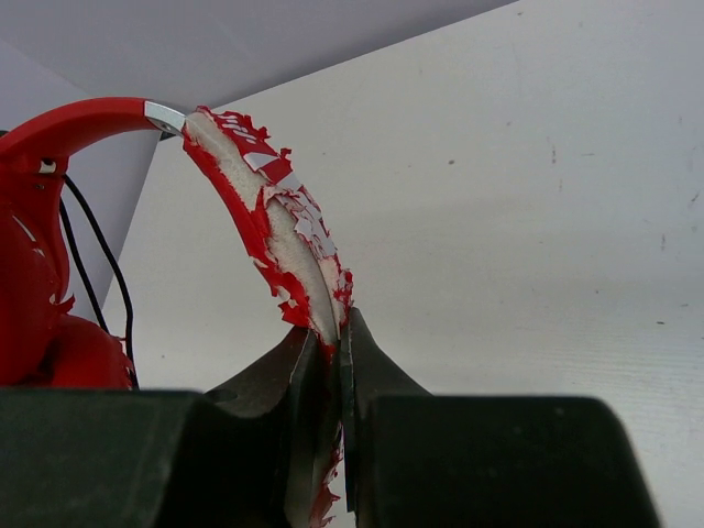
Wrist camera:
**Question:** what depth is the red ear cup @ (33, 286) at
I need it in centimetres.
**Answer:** 15.2 centimetres

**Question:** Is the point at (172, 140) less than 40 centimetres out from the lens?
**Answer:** no

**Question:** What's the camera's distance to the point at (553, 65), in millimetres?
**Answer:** 471 millimetres

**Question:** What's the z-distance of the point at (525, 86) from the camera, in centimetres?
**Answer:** 48.3 centimetres

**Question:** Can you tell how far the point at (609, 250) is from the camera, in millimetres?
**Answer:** 381 millimetres

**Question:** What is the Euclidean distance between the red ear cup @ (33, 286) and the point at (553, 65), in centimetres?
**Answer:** 51.9 centimetres

